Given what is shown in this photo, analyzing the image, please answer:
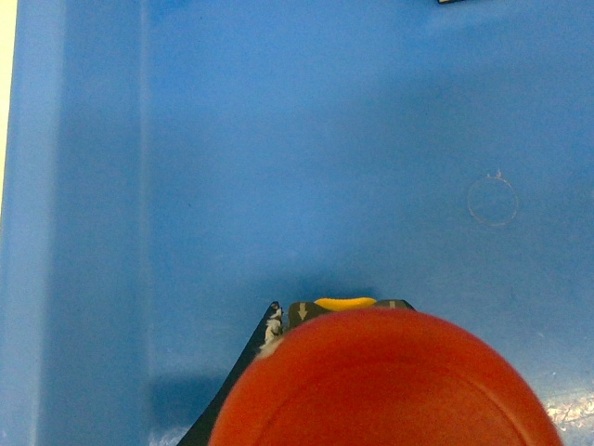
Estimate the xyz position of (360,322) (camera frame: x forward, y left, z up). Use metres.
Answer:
(0.067, -0.010, -0.016)

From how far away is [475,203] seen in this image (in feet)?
0.385

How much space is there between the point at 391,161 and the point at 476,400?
7.6 cm

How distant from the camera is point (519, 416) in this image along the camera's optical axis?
0.198ft

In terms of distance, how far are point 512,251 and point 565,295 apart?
1.8 centimetres

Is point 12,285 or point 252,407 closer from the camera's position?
point 252,407

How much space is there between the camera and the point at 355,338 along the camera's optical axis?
6.5cm

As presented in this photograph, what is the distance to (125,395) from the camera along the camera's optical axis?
104mm

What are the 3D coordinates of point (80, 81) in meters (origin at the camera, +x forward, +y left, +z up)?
(0.109, 0.066, 0.044)

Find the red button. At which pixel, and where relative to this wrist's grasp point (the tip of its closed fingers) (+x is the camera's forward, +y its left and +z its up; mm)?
[386, 381], offset (-34, -6, -4)

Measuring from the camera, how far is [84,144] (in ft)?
0.347

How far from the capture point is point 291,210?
4.58 inches

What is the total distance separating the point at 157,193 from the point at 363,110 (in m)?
0.074

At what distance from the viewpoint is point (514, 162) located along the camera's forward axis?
0.117 metres

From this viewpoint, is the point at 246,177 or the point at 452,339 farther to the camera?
the point at 246,177

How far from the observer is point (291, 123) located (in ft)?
0.404

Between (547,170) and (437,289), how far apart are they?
0.052 metres

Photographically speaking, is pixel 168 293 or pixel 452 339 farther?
pixel 168 293
